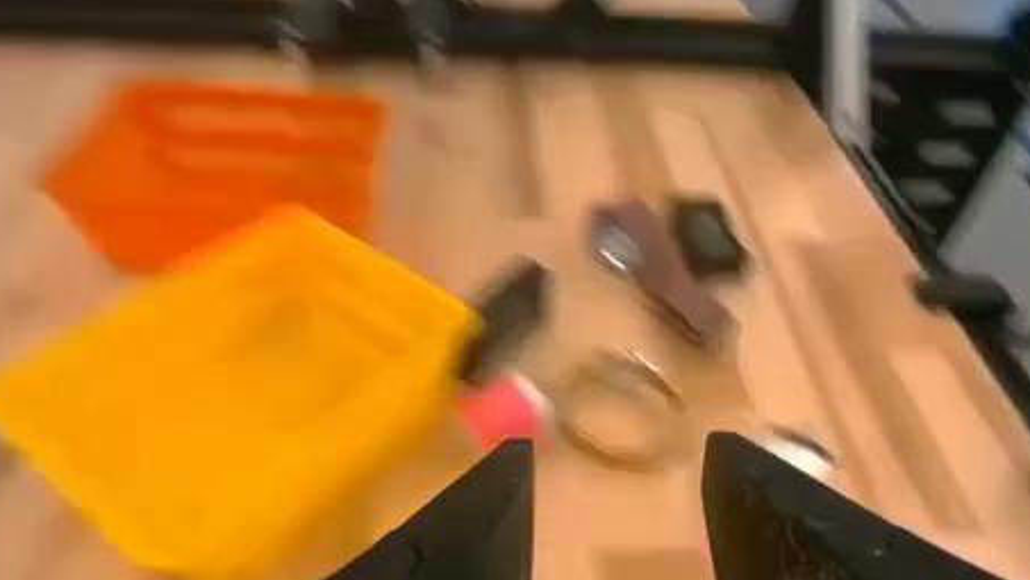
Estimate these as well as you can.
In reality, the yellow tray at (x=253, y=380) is 15.3 cm wide.
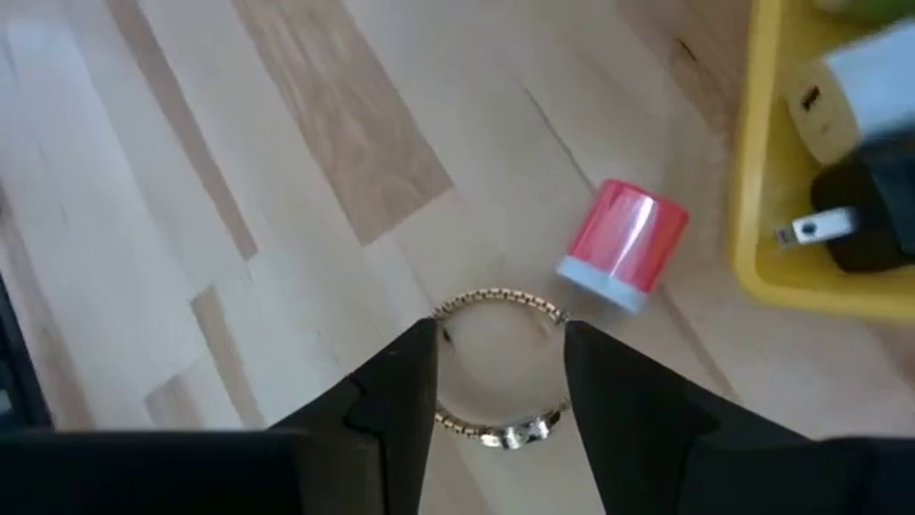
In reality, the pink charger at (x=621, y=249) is 2.7 cm wide.
